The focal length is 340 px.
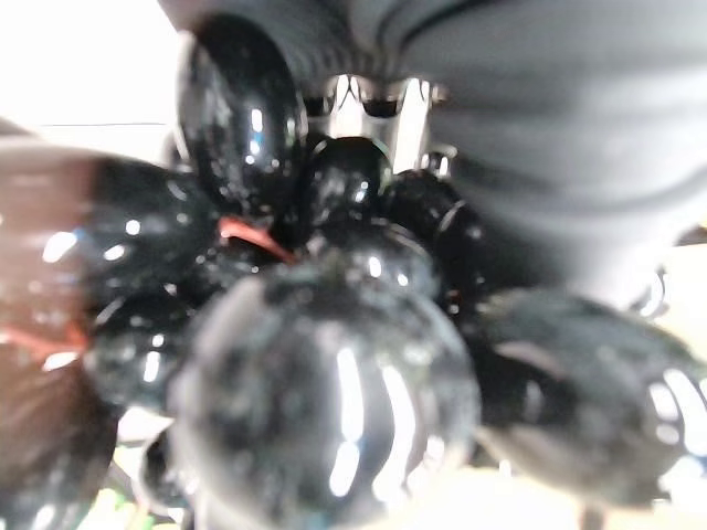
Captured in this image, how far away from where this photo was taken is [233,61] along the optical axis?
0.194 ft

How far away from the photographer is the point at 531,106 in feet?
0.172

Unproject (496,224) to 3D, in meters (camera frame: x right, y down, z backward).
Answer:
(0.026, -0.012, -0.068)

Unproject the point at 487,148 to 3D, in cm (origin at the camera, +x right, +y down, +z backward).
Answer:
(2.2, -2.4, -6.1)

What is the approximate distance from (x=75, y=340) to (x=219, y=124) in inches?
1.81

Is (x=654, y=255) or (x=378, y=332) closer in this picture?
(x=378, y=332)

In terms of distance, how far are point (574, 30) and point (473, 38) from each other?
0.52 inches

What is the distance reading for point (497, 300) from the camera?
6.3 cm

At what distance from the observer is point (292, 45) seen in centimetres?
6.9

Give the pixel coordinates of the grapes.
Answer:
(319,353)

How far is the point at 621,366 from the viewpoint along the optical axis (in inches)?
1.96

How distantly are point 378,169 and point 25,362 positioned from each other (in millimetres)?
73

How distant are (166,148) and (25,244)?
0.035 metres

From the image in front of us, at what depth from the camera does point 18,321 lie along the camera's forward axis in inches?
2.21

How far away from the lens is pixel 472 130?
0.199ft

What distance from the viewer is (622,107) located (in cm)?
4.8
